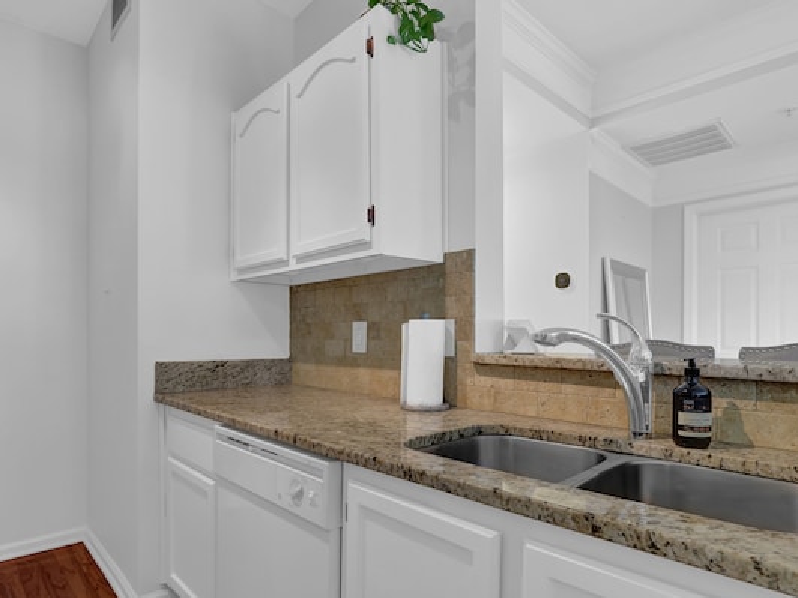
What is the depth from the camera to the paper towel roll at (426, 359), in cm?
163.1
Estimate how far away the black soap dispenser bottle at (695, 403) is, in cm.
107.3
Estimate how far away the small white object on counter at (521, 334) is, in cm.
169.7
